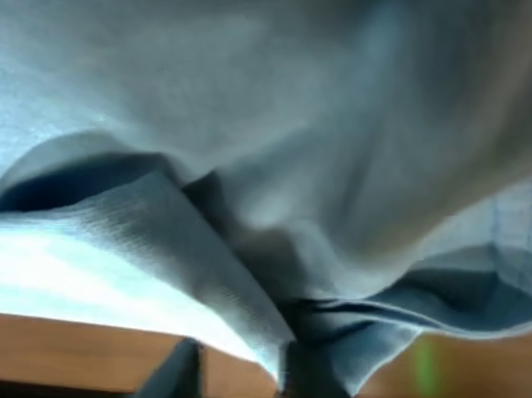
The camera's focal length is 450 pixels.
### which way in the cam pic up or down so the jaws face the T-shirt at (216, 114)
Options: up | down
up

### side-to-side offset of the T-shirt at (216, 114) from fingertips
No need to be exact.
left: 4 mm

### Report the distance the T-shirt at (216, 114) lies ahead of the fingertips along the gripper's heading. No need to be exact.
6 mm

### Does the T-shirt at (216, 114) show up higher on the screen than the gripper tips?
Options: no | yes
yes

